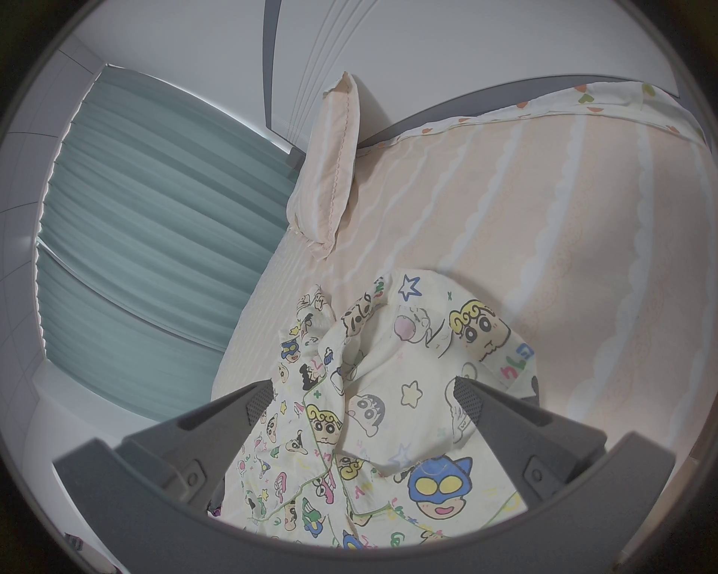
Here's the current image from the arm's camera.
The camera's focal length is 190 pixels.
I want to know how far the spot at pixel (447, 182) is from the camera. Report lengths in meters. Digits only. 0.227
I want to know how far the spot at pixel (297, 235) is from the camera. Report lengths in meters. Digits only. 0.753
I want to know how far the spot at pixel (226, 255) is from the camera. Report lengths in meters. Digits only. 1.319
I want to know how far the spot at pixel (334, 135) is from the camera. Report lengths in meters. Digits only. 0.372
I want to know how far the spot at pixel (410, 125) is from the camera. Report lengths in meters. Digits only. 0.369
